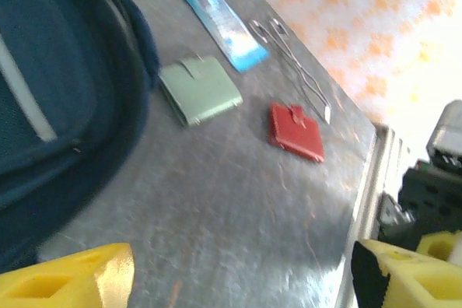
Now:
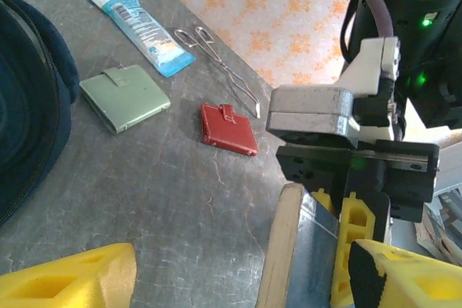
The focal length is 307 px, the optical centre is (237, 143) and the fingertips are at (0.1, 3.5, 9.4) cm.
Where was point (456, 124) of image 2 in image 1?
out of view
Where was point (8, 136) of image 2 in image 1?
[93, 123]
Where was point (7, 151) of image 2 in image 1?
[92, 138]
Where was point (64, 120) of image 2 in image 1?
[143, 110]
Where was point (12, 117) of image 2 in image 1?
[99, 104]
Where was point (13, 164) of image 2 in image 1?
[95, 151]
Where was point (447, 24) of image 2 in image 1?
out of view
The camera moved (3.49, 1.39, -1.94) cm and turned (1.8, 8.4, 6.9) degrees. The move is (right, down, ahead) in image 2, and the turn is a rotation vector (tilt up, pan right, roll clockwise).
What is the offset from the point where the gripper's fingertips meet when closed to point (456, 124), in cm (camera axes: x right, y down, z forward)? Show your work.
In image 1: out of view, so can't triangulate
Depth ≈ 23.5 cm
Right of the camera ≈ 17.0 cm
Down from the camera ≈ -1.5 cm
From the fingertips = (right, down, depth) − fingertips = (17.0, -1.5, 23.5) − (0.1, 3.5, 9.4) = (16.9, -5.0, 14.1) cm
If I closed now, would that point be between the fingertips? no
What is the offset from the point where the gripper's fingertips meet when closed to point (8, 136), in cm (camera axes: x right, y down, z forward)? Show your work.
In image 1: (93, 123)
Lens distortion: small, but the parallax is too slight for a reliable depth
Depth ≈ 24.9 cm
Right of the camera ≈ -18.8 cm
Down from the camera ≈ -0.6 cm
From the fingertips = (right, down, depth) − fingertips = (-18.8, -0.6, 24.9) − (0.1, 3.5, 9.4) = (-18.9, -4.1, 15.5) cm
If I closed now, would that point be between the fingertips? no
